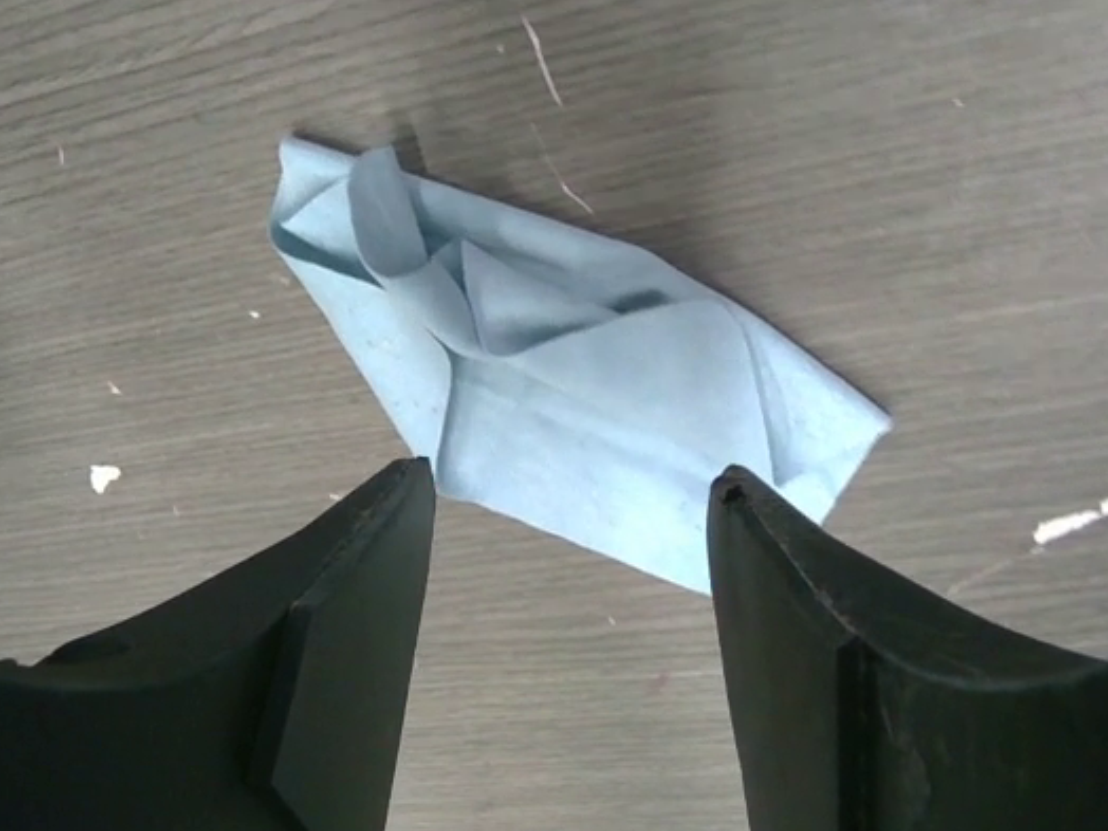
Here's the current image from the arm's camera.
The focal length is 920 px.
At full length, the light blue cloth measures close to 0.124 metres.
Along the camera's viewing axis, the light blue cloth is 0.182 metres out.
